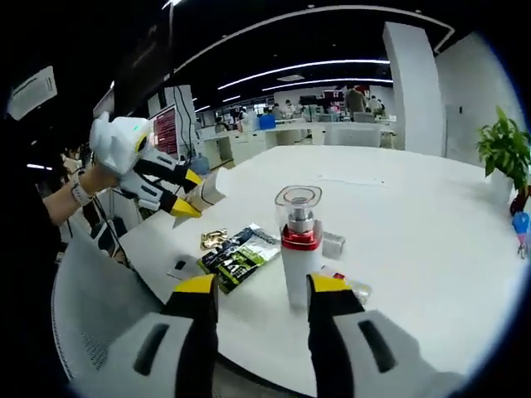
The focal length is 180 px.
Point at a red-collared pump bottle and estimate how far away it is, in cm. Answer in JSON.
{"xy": [297, 211], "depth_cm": 14.5}
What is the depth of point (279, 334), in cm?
17.2
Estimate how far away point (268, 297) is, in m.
0.229
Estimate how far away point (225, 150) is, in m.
3.944
